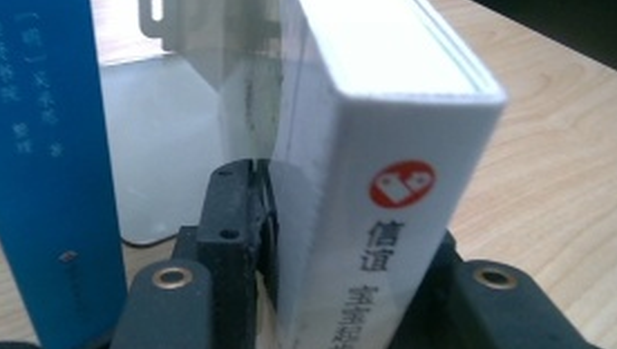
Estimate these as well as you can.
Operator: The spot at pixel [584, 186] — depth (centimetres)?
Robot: 27.1 cm
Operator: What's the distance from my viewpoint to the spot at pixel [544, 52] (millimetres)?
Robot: 393 mm
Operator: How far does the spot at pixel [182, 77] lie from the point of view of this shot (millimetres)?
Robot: 273 mm
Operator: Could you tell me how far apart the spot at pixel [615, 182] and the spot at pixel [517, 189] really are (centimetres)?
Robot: 6.2 cm
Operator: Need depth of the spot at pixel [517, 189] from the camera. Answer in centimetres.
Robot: 25.7 cm
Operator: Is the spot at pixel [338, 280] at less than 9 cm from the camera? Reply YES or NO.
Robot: YES
